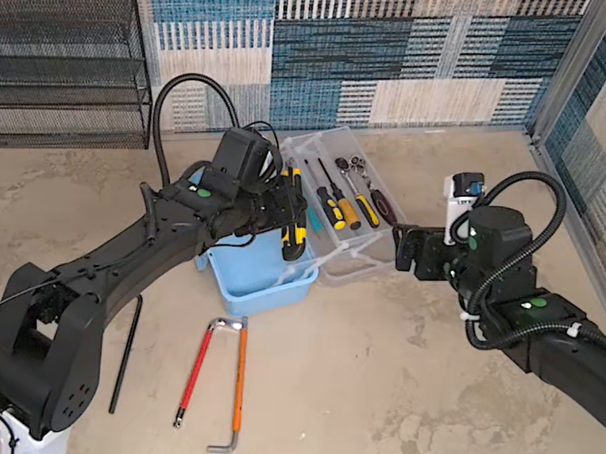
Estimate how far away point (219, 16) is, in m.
1.070
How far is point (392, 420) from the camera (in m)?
0.867
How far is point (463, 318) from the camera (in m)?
0.660
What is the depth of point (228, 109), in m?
0.831
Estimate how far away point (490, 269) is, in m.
0.668
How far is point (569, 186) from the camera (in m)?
1.185
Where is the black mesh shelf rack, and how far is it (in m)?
(25, 59), 1.125 m
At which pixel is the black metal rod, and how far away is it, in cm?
(113, 402), 89.0 cm
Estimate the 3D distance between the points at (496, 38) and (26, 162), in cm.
93.4
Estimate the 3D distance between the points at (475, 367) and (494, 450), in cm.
11.7
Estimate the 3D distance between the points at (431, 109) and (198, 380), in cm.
73.1
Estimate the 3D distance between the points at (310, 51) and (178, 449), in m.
0.728
